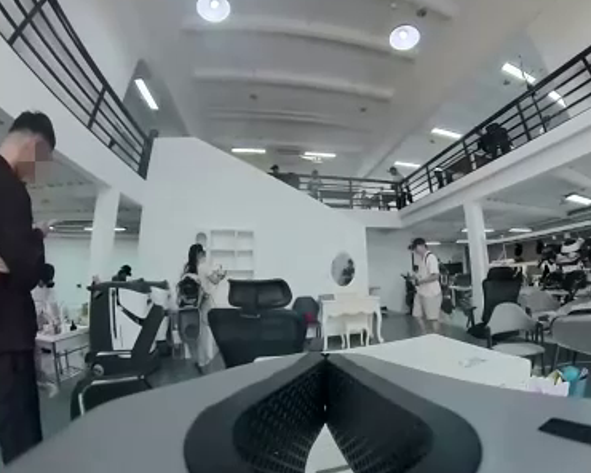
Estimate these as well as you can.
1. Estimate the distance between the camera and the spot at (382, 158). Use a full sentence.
The range from the camera to the spot at (382, 158) is 7.66m.
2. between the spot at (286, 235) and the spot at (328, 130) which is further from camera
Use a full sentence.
Depth comparison of the spot at (286, 235) and the spot at (328, 130): the farther is the spot at (328, 130).
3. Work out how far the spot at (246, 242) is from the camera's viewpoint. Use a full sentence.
Looking through the camera, the spot at (246, 242) is about 4.00m away.
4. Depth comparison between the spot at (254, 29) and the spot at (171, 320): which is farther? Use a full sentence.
Of the spot at (254, 29) and the spot at (171, 320), the more distant from the viewpoint is the spot at (254, 29).
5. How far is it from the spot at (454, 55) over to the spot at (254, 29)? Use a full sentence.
From the spot at (454, 55) to the spot at (254, 29) it is 4.36m.
